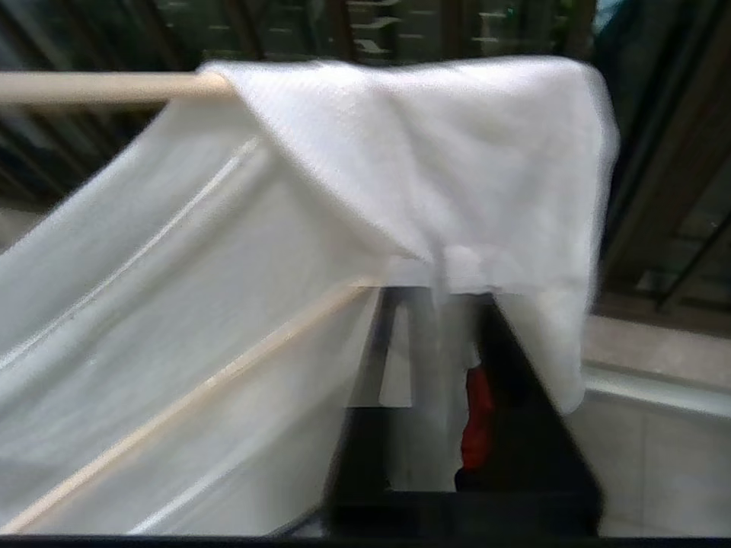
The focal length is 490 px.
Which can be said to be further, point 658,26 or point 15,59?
point 15,59

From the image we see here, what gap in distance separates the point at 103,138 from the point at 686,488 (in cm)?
138.8

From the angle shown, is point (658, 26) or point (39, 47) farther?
point (39, 47)

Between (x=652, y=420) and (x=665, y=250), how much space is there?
50.2 centimetres

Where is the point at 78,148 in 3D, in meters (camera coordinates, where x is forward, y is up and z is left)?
(1.033, 0.260, 0.590)

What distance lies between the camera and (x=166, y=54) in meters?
0.715

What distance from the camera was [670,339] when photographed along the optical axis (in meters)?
0.888

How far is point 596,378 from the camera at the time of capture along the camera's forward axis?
3.661 feet

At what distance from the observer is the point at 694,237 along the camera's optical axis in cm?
72.1

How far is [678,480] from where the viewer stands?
39.60 inches

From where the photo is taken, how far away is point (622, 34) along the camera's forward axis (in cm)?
49.7

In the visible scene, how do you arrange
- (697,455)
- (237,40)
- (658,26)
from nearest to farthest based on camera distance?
(658,26) → (237,40) → (697,455)

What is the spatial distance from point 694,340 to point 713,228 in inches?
11.18

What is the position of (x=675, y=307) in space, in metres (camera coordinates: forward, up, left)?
(0.863, -0.061, -0.564)

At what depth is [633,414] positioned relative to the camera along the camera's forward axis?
1088mm

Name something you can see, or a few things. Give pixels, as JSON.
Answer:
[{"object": "garment", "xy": [435, 167]}]

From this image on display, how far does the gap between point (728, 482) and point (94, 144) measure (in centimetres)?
147.8

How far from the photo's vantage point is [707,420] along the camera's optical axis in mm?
1035
